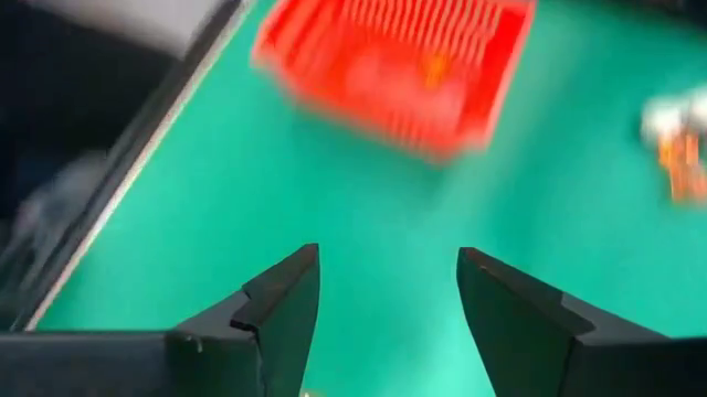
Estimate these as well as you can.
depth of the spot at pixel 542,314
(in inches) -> about 2.5in
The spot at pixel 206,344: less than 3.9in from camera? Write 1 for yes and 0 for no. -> 1
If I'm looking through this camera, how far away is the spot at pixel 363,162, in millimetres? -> about 264mm
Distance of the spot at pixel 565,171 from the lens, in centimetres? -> about 26.4cm
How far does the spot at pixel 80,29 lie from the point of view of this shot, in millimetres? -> about 297mm
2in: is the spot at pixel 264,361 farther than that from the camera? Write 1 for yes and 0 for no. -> 1
